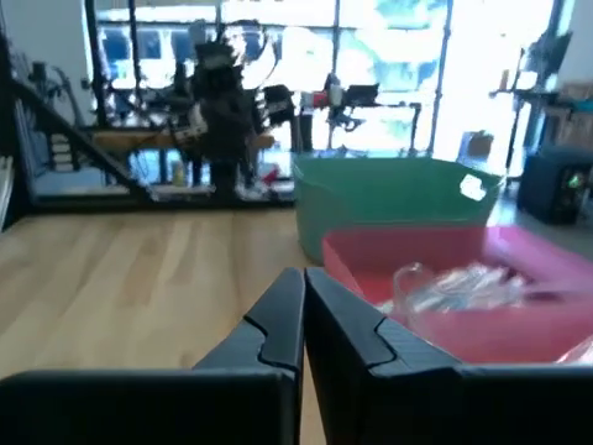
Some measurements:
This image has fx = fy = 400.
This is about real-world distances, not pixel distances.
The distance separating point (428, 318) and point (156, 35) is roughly 4.44 m.
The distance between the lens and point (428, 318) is 0.34 m.
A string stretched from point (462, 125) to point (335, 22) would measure 1.75 m.
